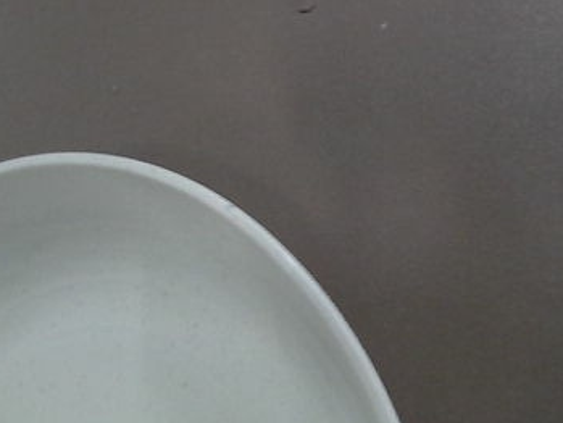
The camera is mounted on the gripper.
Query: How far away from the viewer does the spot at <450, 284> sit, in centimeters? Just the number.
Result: 17.3
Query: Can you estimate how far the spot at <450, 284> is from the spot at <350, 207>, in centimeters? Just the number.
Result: 3.2
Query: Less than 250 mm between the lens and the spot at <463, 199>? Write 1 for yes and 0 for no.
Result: 1
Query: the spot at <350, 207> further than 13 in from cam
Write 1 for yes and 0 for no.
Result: 0
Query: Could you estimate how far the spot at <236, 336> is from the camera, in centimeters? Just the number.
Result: 18.5
